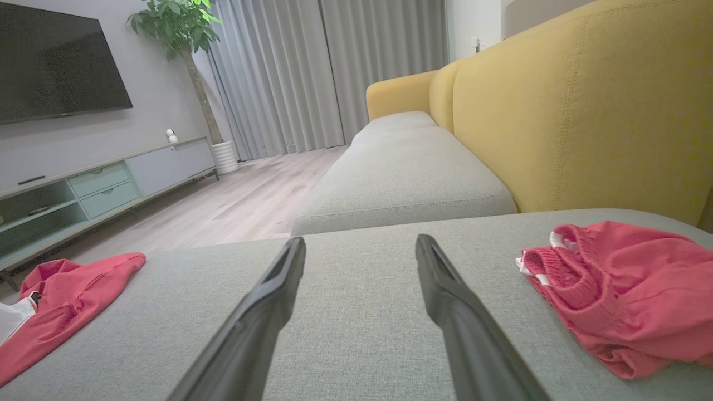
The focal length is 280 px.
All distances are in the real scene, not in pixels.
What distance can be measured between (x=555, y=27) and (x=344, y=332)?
2.174 ft

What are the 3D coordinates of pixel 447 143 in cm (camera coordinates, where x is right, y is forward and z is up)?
(35.4, 107.3, 31.1)

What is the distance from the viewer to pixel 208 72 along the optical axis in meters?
3.506

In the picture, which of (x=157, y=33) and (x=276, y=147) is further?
(x=276, y=147)

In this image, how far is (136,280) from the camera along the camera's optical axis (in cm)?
44.7

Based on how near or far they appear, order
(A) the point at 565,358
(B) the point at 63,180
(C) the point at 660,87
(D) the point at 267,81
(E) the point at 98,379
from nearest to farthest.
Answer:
1. (A) the point at 565,358
2. (E) the point at 98,379
3. (C) the point at 660,87
4. (B) the point at 63,180
5. (D) the point at 267,81

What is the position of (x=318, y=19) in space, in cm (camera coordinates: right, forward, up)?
(-46.1, 321.6, 241.4)

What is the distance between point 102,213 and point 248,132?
94.94 inches

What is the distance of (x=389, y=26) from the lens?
3158mm

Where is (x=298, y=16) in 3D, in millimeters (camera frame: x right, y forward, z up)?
(-696, 3226, 2466)

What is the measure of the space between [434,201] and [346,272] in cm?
36.0

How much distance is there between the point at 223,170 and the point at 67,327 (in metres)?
3.331

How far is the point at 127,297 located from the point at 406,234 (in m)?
0.430

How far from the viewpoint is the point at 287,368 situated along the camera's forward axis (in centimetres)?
23.6

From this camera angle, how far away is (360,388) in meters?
0.210

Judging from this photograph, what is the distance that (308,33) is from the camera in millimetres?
3295

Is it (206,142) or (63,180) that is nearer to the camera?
(63,180)

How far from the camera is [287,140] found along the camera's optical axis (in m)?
3.905

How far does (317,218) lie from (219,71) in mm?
3945

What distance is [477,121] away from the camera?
3.211ft

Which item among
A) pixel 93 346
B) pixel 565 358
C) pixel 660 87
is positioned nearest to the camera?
pixel 565 358

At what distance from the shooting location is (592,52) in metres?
0.422

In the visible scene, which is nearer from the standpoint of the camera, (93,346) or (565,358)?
(565,358)
